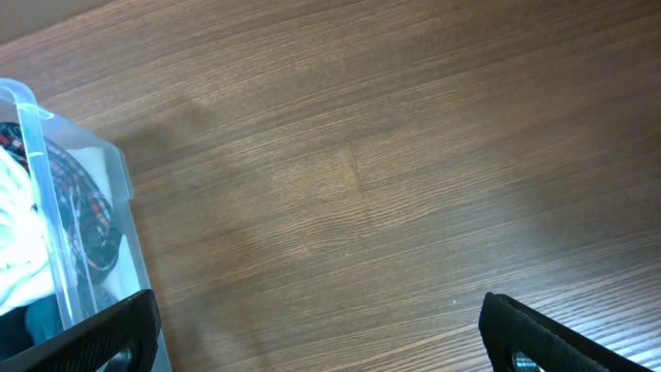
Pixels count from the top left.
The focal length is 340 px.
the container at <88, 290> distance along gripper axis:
14.4 centimeters
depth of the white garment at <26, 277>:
26.4 centimeters
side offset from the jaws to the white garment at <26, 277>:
left 24.1 centimeters
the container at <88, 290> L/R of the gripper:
left
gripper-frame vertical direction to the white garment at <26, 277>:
down
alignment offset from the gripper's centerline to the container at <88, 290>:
left 20.2 centimeters / down 12.6 centimeters
